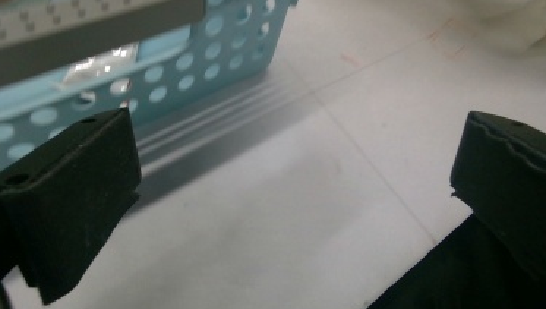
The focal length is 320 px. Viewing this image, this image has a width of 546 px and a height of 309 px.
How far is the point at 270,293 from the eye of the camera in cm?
14.1

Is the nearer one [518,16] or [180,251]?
[180,251]

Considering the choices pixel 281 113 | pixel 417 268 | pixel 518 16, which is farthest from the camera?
pixel 518 16

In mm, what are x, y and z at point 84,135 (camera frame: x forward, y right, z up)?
(67, -40, 4)

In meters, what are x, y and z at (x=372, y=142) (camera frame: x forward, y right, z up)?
(0.188, 0.059, 0.007)

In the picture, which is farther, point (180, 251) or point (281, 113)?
point (281, 113)

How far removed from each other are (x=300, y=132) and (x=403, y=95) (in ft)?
0.263

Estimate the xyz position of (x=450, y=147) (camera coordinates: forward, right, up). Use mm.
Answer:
(197, 110, 5)

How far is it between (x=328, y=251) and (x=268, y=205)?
0.119 feet

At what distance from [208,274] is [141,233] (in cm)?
3.6

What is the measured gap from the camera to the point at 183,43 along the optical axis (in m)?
0.137

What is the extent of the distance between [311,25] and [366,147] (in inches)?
3.98

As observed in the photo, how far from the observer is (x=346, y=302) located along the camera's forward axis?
144 millimetres

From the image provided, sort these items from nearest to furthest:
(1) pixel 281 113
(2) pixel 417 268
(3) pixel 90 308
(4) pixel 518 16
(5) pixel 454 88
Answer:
(3) pixel 90 308 → (2) pixel 417 268 → (1) pixel 281 113 → (5) pixel 454 88 → (4) pixel 518 16

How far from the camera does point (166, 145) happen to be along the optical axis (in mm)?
165

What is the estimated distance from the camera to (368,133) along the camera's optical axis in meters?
0.191

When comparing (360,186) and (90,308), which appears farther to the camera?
(360,186)

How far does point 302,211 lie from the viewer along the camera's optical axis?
6.33 inches

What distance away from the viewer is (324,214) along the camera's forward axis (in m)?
0.162

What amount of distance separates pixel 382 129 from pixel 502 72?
0.416 feet

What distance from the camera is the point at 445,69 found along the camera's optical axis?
0.230m

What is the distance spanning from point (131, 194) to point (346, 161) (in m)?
0.124

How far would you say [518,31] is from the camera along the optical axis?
10.57 inches
